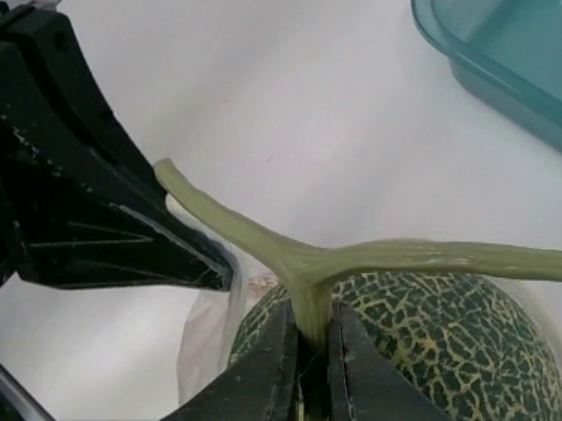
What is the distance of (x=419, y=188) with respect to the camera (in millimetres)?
466

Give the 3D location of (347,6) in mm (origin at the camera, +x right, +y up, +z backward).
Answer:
(66, 199, -575)

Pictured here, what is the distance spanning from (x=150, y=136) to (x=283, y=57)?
0.481ft

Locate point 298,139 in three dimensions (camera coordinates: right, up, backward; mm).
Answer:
(16, 62, -520)

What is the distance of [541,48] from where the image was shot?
496 mm

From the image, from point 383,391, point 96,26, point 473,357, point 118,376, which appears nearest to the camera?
point 383,391

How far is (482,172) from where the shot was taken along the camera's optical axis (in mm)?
458

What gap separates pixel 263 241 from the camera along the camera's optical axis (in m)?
0.132

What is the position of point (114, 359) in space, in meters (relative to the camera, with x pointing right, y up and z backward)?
(-0.132, -0.119, -0.472)

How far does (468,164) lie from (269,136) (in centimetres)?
17.6

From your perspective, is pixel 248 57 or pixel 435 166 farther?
pixel 248 57

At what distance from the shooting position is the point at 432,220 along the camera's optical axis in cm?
45.1

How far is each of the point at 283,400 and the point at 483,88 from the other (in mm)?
419

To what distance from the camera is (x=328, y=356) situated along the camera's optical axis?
0.405 ft

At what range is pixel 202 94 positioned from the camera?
1.879 feet

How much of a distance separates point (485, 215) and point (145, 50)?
0.384m

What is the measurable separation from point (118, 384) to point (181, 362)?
0.054 m

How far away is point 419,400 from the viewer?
0.083 m

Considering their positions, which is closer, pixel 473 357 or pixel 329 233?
pixel 473 357

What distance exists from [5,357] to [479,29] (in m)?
0.498

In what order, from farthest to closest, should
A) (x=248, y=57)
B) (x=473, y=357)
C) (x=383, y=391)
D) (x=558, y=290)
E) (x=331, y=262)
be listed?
(x=248, y=57) > (x=558, y=290) > (x=473, y=357) > (x=331, y=262) > (x=383, y=391)

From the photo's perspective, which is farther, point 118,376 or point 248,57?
point 248,57

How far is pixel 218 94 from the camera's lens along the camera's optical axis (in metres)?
0.568
